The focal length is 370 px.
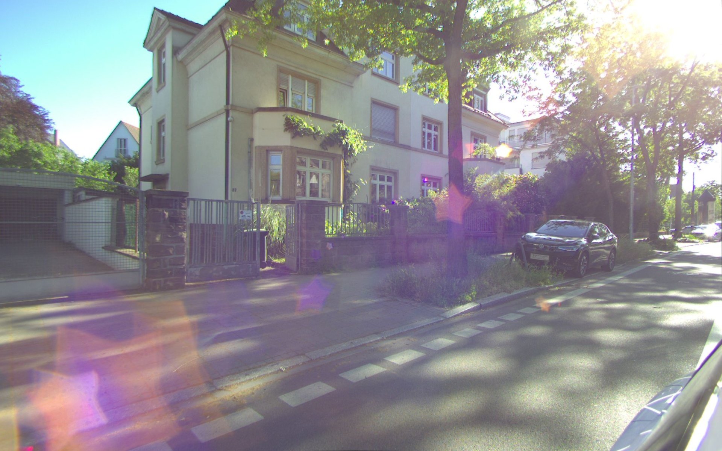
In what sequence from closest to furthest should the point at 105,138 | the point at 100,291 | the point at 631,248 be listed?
1. the point at 100,291
2. the point at 631,248
3. the point at 105,138

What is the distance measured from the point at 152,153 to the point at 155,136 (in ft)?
2.96

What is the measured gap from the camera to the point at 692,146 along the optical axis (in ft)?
104

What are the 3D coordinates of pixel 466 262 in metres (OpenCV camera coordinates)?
(2.38, 0.85, 8.06)

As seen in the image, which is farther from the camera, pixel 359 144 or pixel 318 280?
pixel 359 144

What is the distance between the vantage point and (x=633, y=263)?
14306 millimetres

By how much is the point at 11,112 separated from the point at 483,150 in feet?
138

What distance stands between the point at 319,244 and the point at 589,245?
780 centimetres

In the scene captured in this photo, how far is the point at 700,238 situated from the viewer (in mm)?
30308

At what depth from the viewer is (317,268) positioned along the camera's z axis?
30.9 feet

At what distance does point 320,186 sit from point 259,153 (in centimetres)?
259

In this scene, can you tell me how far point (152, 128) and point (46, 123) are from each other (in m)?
34.1

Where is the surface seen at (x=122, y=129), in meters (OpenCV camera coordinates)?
(-33.26, -12.58, 53.12)

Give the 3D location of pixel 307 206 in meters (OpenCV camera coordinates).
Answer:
(-1.21, -0.35, 9.26)

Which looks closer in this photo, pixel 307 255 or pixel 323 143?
pixel 307 255

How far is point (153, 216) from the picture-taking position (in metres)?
6.85

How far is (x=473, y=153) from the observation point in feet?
80.4

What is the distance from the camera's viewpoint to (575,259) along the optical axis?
34.3ft

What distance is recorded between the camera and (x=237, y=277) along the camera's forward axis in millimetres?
8417

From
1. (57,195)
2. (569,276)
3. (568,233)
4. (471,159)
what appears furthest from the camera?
(471,159)

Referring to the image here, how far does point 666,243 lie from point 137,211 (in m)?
28.7

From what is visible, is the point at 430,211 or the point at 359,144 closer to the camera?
the point at 430,211

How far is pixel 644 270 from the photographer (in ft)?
39.9
